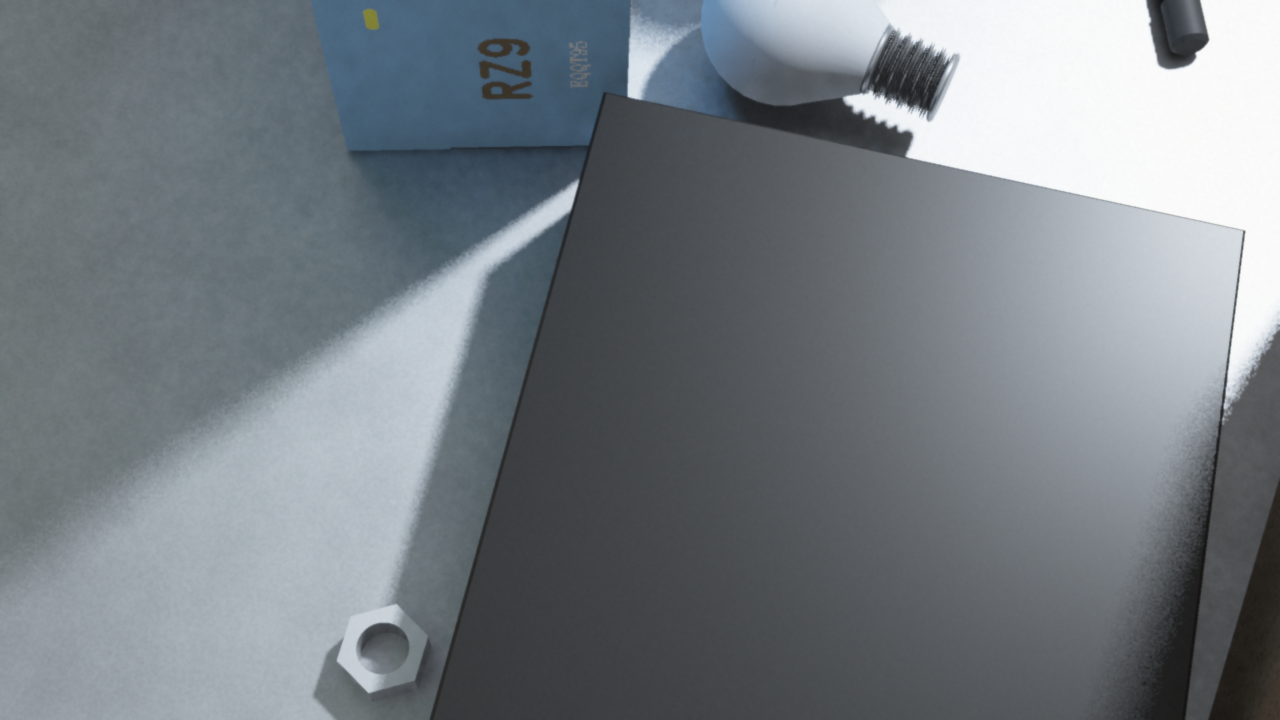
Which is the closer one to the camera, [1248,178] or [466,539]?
[466,539]

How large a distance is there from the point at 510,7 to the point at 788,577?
12.5 centimetres

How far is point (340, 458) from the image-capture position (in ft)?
1.323

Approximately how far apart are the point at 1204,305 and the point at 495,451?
0.483 feet

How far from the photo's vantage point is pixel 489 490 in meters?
0.401

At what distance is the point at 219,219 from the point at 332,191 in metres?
0.026

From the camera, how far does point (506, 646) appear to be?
345mm

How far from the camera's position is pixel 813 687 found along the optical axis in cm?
34.4

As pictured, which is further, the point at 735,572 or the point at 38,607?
the point at 38,607

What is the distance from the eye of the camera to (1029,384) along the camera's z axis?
36.7 cm

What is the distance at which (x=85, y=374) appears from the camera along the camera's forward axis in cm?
40.9

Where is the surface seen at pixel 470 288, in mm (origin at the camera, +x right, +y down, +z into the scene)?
(-37, -16, 419)

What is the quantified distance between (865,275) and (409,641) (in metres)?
0.116

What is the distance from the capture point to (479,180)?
1.407ft

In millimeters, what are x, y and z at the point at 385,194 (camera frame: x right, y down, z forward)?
(-57, -37, 427)

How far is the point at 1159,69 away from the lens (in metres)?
0.444

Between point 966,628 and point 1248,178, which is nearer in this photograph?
point 966,628
